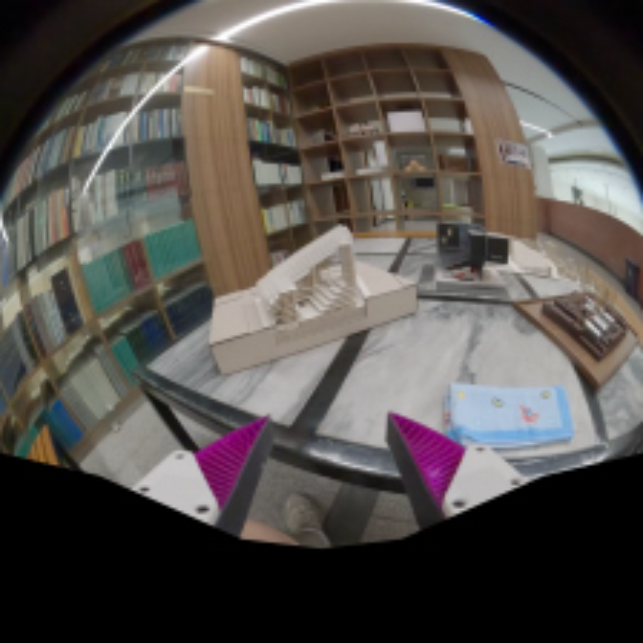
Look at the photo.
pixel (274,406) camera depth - 0.441 m.
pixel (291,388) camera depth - 0.478 m.
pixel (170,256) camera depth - 1.358 m.
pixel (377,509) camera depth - 0.580 m.
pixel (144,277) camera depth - 1.197 m.
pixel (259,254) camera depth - 2.187 m.
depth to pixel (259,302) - 0.679 m.
